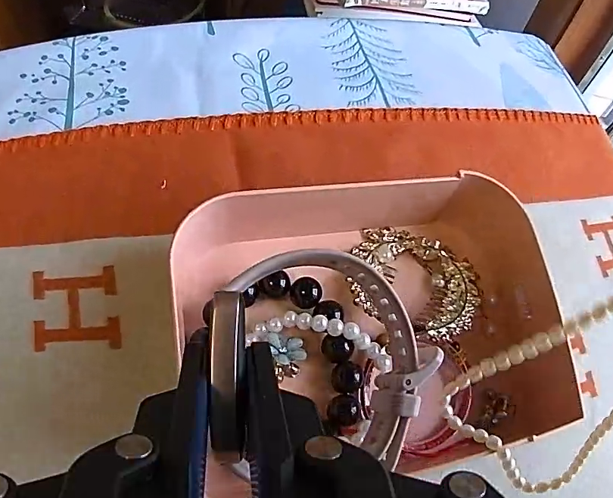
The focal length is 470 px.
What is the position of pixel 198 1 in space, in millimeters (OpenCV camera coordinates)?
(-228, -571, 946)

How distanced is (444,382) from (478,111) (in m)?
0.196

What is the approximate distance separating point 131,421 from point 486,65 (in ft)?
1.180

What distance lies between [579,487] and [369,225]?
20.2 cm

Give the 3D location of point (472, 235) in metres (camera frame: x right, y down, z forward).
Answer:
(0.094, -0.007, 0.251)

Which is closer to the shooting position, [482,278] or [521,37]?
[482,278]

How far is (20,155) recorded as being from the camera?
0.237 metres

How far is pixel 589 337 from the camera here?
0.254 meters

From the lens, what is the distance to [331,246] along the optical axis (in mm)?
245

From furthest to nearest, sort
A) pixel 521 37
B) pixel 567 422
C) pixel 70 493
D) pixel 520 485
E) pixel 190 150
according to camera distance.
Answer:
pixel 521 37
pixel 190 150
pixel 520 485
pixel 567 422
pixel 70 493

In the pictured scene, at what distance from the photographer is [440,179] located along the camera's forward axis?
22.2cm

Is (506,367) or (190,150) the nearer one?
(506,367)

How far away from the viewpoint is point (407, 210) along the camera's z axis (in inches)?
9.53

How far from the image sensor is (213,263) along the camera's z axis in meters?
0.225

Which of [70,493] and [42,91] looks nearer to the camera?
[70,493]

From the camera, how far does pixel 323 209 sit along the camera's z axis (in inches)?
8.78

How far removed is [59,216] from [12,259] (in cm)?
3.6

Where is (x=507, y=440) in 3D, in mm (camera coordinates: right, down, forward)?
(105, 95, 207)

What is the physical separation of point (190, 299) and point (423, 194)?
0.125 m

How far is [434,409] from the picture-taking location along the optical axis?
8.44 inches

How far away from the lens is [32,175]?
23.3cm

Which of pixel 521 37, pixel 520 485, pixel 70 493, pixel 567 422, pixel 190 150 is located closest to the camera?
pixel 70 493

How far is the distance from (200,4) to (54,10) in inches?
14.08
